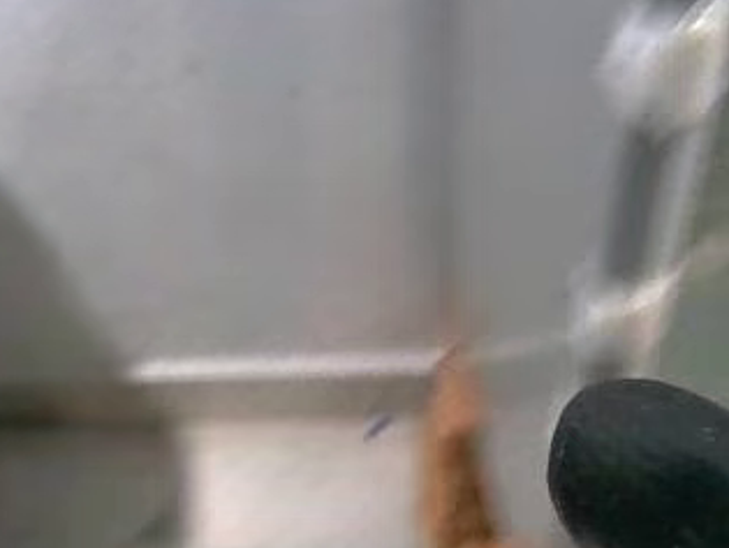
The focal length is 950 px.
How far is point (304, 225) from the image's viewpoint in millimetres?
921

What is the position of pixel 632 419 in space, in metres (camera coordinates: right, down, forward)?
(0.024, 0.013, 0.089)

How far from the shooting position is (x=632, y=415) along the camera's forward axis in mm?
89

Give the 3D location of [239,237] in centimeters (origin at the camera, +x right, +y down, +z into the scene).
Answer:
(-12.5, -3.6, 92.4)

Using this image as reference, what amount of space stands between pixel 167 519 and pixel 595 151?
70.8 centimetres

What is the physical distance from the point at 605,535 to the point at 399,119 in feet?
2.606

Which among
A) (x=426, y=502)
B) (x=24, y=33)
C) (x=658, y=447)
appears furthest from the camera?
(x=426, y=502)

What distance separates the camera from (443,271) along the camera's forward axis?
3.132ft

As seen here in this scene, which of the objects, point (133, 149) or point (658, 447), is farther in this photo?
point (133, 149)

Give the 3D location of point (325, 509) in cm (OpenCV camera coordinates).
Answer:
(-4.2, 24.8, 96.9)

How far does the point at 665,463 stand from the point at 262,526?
0.914 meters

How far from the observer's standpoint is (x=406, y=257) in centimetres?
94.6

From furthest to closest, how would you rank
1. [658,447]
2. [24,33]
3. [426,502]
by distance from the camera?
[426,502] > [24,33] > [658,447]

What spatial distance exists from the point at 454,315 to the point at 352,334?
0.516ft

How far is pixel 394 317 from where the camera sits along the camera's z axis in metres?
0.990

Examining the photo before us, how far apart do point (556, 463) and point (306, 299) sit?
875mm

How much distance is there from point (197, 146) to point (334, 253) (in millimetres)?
172

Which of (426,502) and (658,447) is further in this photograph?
(426,502)

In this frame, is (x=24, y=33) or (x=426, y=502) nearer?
(x=24, y=33)

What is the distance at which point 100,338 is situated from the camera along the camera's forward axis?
0.994 meters

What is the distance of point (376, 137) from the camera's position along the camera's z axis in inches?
34.57

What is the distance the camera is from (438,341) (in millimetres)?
1009

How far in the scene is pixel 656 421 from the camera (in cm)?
8.7
